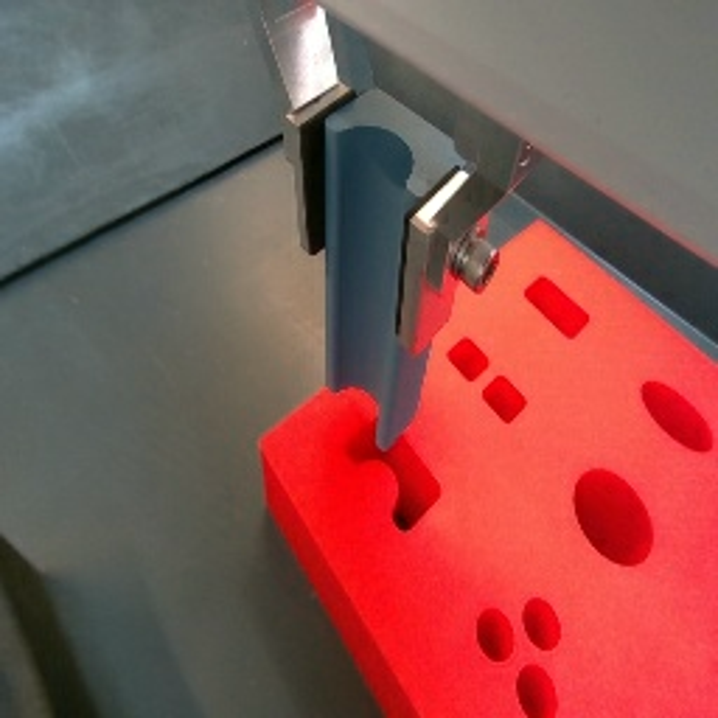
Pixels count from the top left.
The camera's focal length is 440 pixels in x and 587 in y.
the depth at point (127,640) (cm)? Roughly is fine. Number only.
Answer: 20
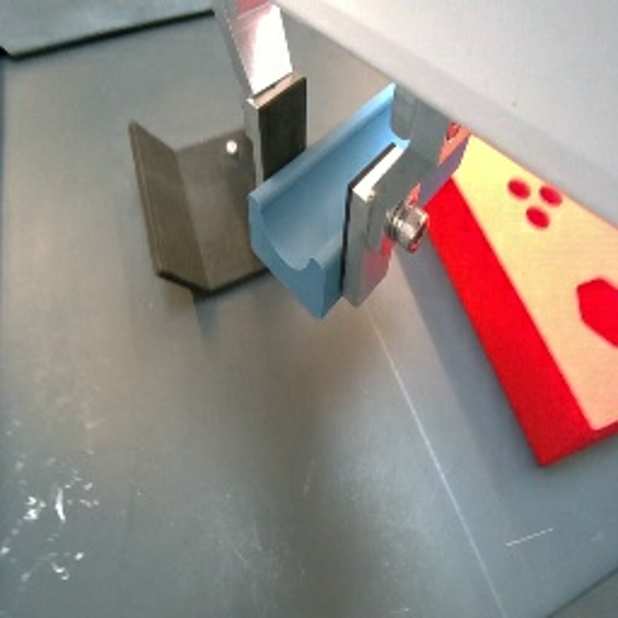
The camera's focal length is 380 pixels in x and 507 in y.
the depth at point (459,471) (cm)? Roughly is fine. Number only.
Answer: 22
